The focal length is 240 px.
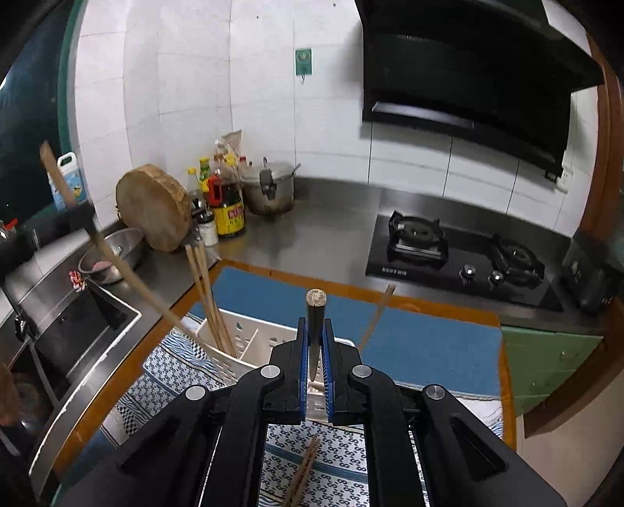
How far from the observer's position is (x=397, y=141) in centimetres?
81.6

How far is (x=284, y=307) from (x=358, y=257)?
31.3cm

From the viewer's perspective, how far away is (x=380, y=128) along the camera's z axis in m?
0.809

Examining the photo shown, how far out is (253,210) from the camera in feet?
3.098

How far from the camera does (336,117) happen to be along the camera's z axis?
83.6 centimetres

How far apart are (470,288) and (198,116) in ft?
3.780

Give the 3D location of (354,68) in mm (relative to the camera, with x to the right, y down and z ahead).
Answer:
(169, -763, 689)

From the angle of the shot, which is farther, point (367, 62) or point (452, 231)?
point (452, 231)

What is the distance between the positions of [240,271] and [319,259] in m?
0.235

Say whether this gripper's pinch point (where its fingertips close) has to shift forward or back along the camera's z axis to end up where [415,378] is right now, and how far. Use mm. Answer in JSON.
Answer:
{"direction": "forward", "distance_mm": 229}

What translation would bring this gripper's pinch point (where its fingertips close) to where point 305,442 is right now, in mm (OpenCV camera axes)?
(-9, 222, 152)

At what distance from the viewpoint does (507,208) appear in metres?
0.771

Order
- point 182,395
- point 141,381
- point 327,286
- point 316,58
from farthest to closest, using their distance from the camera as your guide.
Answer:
1. point 316,58
2. point 327,286
3. point 141,381
4. point 182,395

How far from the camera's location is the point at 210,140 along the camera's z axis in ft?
2.862

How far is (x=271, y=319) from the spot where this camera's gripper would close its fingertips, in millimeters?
367

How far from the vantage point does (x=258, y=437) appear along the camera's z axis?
5.2cm

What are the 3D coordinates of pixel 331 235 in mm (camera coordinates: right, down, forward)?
(71, -104, 823)

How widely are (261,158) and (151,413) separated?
3.525 feet

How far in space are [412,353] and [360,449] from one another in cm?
20.3

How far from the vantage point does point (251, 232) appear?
0.845 meters

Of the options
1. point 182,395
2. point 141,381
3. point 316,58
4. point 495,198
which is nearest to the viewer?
point 182,395

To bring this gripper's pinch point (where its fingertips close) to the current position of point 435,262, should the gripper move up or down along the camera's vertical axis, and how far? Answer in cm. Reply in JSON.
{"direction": "up", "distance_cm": 4.7}

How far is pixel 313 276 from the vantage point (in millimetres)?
639

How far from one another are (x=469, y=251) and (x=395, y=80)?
2.212 ft

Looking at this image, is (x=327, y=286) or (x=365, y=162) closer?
(x=327, y=286)

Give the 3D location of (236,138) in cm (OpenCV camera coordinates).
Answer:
(-34.9, -59.5, 97.3)

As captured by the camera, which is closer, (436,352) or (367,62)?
(436,352)
